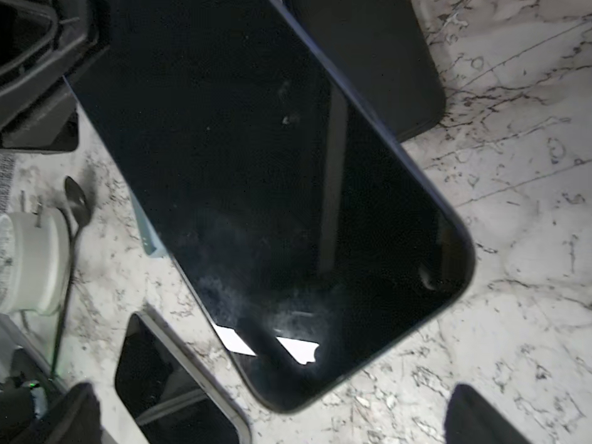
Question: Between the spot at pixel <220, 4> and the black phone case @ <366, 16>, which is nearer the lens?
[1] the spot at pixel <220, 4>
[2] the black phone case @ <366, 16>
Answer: [1] the spot at pixel <220, 4>

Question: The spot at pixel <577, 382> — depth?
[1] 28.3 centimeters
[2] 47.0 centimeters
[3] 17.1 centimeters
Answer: [3] 17.1 centimeters

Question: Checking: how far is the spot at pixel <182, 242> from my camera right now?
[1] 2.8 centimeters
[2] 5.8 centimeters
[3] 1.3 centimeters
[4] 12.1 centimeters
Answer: [4] 12.1 centimeters

